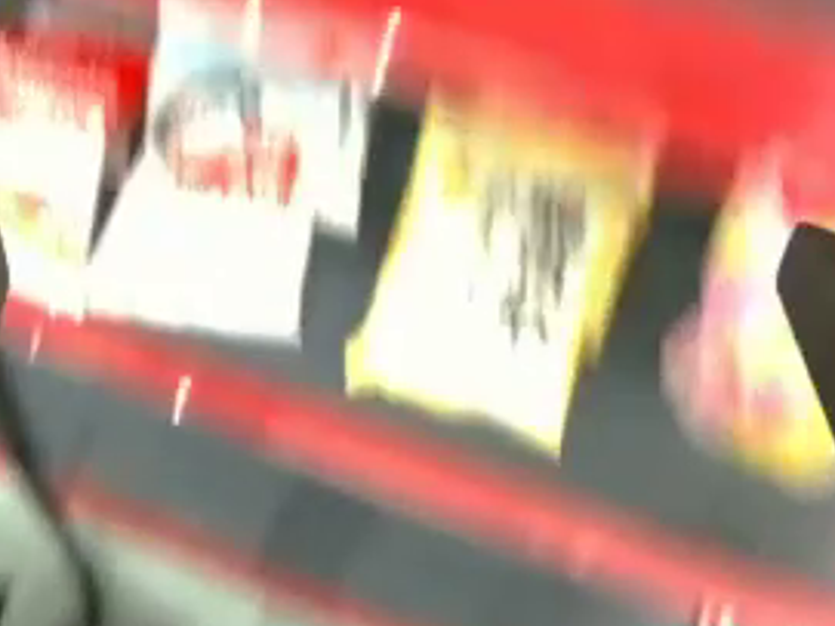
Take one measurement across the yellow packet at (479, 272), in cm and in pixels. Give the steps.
True size ≈ 14.1 cm
Endpoints: (391, 243), (608, 315)
Size in the image = √((608 - 391)² + (315 - 243)²) = 229 px
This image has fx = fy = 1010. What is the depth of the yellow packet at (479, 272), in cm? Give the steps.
Depth = focal length × true size / size in the image = 1010 × 14.1 / 229 = 62.2 cm
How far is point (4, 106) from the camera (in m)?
0.661
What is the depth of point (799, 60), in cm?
21.5
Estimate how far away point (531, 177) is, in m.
0.632
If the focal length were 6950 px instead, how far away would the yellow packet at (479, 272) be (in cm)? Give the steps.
Depth = focal length × true size / size in the image = 6950 × 14.1 / 229 = 427.9 cm
